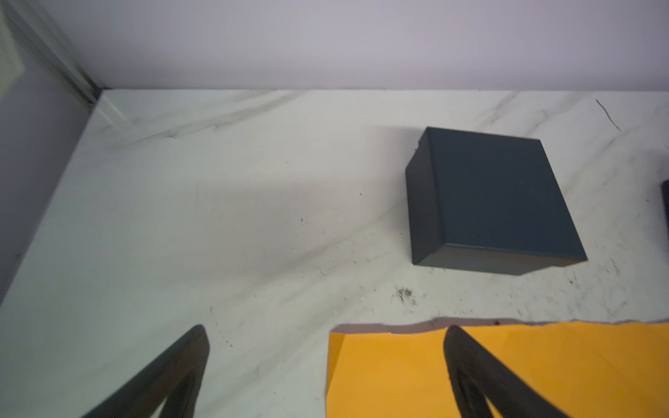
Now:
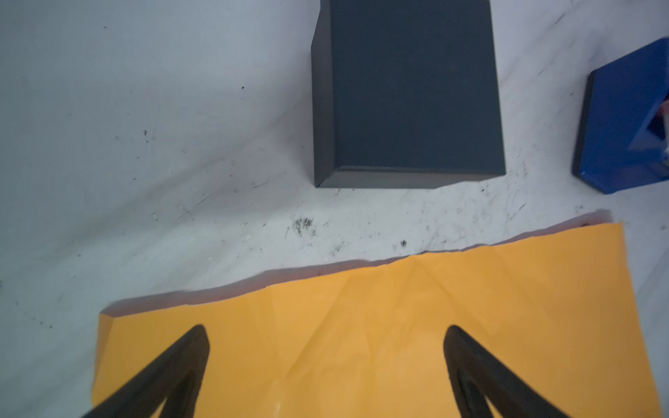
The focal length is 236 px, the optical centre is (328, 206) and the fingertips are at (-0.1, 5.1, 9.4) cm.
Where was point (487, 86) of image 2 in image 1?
[553, 193]
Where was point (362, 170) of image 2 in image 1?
[462, 247]
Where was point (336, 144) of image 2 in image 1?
[442, 227]
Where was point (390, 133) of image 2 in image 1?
[481, 223]
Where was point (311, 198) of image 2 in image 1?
[410, 273]
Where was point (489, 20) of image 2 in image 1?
[543, 152]
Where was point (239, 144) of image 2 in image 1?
[357, 229]
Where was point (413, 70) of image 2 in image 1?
[491, 184]
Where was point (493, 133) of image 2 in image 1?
[567, 228]
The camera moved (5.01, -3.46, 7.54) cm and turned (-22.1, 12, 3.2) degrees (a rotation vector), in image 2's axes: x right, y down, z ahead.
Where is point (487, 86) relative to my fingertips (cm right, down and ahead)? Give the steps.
Match in image 1: (553, 193)
Lens distortion: small
With the camera's turn undone = (553, 193) rotated by (22.1, -12, -3.2) degrees = (487, 94)
Parallax in y = 94 - 86 = 8 px, too small to triangulate
Depth: about 17.3 cm
Right of the camera: about 11.7 cm
Down from the camera: about -8.3 cm
From the fingertips = (right, down, depth) - fingertips = (11.7, -8.3, 17.3) - (-0.1, 5.1, 9.4) = (11.8, -13.4, 7.9) cm
If I closed now, would that point be between the fingertips? no
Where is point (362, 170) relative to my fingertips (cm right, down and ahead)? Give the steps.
Match in image 1: (462, 247)
Lens distortion: small
With the camera's turn undone = (462, 247) rotated by (22.1, -12, -3.2) degrees = (403, 149)
Parallax in x = 403 - 362 = 41 px
Pixels from centre = 403 - 328 = 75 px
Depth = (focal length * move right - pixels from centre * move ahead) / parallax = (236 * 5.01 - 75 * 7.54) / 41 = (1182.36 - 565.5) / 41 = 616.86 / 41 = 15.0 cm
Right of the camera: about 2.1 cm
Down from the camera: about -2.1 cm
From the fingertips = (right, down, depth) - fingertips = (2.1, -2.1, 15.0) - (-0.1, 5.1, 9.4) = (2.2, -7.2, 5.6) cm
If I closed now, would that point be between the fingertips? no
